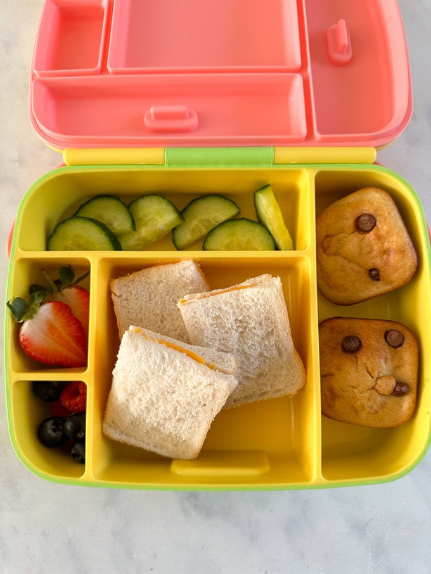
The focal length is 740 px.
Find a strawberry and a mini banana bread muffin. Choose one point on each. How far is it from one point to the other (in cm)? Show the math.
Strawberry: at (50, 331), depth ≈ 37.7 cm
Mini banana bread muffin: at (362, 248), depth ≈ 39.0 cm
Gap in the image plane ≈ 16.8 cm
Depth gap = 39.0 - 37.7 = 1.3 cm
Straight-line distance = √(gap in the image plane² + depth gap²) = √(16.8² + 1.3²) = 16.9 cm
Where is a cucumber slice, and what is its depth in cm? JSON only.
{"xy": [82, 236], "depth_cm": 39.9}
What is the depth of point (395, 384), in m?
0.375
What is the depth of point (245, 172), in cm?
39.4
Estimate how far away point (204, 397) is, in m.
0.366
